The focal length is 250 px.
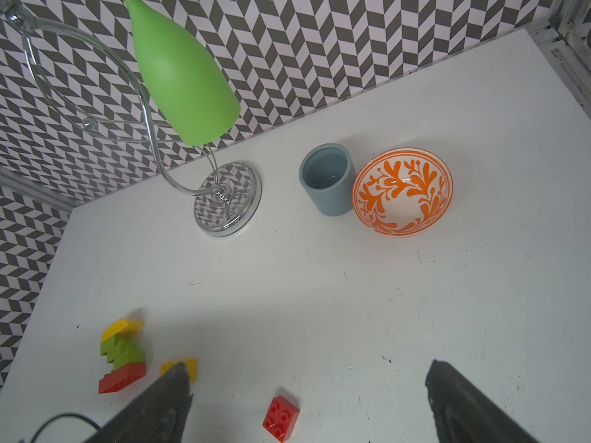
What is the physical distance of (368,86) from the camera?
48.0 centimetres

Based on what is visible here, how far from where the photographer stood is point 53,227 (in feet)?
2.301

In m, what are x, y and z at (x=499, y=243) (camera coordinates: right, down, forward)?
(0.225, 0.023, 0.280)

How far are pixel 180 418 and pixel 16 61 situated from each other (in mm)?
642

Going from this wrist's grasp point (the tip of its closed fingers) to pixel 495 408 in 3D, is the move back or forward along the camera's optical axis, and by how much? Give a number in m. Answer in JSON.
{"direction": "back", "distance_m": 0.026}

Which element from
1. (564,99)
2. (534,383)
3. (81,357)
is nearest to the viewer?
(534,383)

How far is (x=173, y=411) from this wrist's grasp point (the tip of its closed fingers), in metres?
0.045

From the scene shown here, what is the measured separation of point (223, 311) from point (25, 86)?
1.788ft

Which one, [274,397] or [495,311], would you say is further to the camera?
[274,397]

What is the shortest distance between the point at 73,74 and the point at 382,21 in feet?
1.790

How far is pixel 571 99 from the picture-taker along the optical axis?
12.91 inches

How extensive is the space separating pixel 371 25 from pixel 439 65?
12.6 cm

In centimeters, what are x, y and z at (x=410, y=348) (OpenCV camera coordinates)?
(12.5, 13.0, 27.1)

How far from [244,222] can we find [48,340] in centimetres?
50.1

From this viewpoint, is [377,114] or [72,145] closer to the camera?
[377,114]

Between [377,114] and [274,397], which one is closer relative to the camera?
[274,397]

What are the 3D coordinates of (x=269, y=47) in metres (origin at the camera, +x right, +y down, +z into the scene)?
(-0.044, -0.272, 0.423)

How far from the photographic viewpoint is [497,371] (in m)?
0.237

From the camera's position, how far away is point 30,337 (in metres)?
0.535

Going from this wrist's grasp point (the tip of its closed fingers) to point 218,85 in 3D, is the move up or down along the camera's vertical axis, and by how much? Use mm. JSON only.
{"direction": "up", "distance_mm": 189}

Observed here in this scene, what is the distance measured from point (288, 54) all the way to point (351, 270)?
1.174ft

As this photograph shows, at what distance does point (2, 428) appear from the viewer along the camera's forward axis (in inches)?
17.82

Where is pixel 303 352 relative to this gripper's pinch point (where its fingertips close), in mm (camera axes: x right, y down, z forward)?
(8, 103, 219)

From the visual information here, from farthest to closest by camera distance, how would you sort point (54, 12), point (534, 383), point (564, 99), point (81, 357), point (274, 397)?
point (81, 357) > point (54, 12) > point (564, 99) > point (274, 397) > point (534, 383)

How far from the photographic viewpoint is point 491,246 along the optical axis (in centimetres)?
28.2

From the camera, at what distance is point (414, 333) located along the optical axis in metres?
0.275

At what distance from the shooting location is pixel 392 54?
441mm
